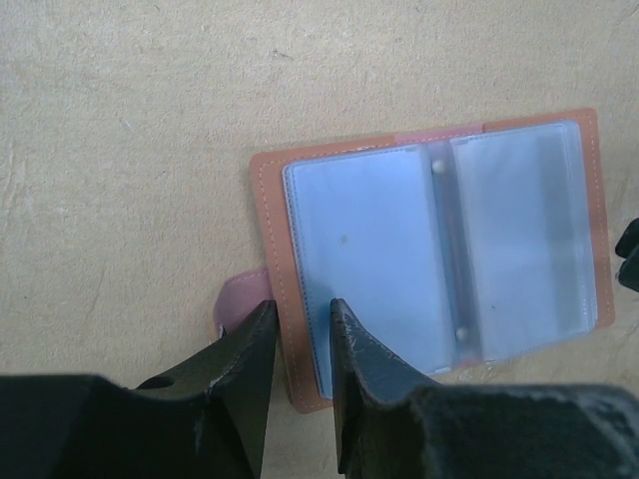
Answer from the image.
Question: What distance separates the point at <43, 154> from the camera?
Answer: I'd say 131mm.

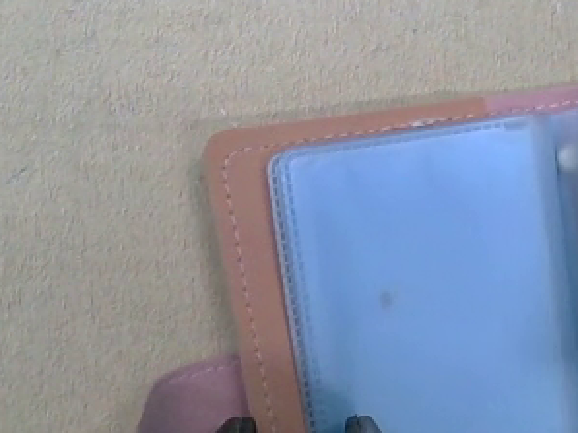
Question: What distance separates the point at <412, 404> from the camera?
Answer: I'd say 148mm.

